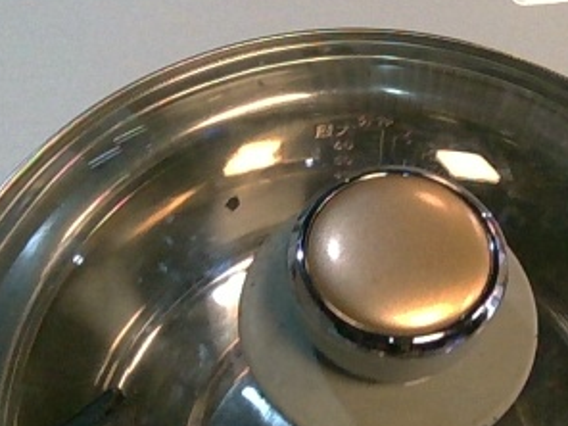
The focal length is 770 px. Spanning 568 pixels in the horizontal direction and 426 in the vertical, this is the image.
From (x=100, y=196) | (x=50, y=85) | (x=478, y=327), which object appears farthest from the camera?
(x=50, y=85)

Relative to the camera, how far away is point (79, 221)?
23.6 cm

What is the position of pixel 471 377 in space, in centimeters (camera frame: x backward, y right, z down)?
(-16.6, 4.2, 3.7)

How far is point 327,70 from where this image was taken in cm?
26.3

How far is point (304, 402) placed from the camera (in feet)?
0.557

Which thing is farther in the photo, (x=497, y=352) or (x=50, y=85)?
(x=50, y=85)

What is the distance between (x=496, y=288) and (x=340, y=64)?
0.444ft

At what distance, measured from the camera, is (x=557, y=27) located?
48.2cm

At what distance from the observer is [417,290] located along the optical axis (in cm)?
15.0

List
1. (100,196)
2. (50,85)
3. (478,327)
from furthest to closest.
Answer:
(50,85)
(100,196)
(478,327)

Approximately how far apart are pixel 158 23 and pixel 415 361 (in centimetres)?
39.1

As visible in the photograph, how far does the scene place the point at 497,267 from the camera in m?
0.154

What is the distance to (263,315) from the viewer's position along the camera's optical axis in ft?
0.578

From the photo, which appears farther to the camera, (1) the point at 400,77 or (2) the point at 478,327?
(1) the point at 400,77

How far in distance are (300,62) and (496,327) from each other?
0.414 ft

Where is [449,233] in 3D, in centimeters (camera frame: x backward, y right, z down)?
(-15.6, 3.4, 0.4)

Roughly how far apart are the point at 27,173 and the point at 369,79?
112 millimetres

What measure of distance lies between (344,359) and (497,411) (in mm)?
41

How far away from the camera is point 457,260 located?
0.501 ft

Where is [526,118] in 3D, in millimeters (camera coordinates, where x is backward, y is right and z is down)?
(-248, 80, -32)

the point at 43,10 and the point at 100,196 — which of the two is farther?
the point at 43,10

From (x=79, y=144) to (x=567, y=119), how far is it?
0.155 m

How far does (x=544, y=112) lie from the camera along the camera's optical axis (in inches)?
9.74
